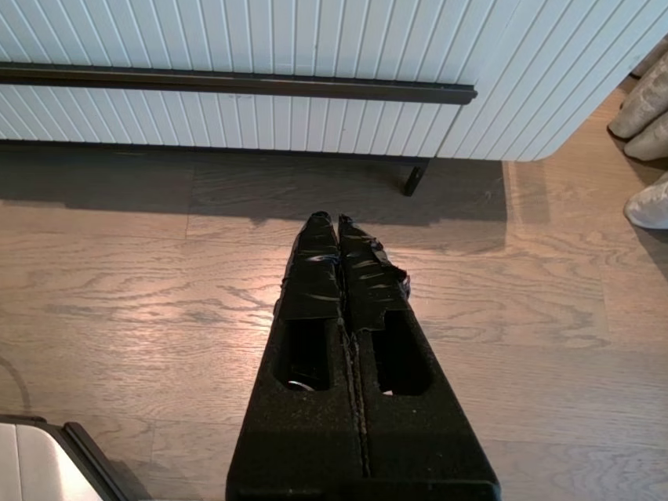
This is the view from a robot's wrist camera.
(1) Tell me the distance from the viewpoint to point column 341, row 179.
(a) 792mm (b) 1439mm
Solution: a
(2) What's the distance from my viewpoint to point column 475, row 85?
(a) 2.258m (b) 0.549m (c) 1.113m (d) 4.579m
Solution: b
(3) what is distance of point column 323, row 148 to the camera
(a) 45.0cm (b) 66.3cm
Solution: b
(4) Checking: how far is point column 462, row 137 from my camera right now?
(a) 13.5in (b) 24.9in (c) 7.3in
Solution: b
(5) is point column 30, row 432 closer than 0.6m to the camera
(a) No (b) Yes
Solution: b
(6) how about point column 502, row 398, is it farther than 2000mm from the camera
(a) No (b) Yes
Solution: a
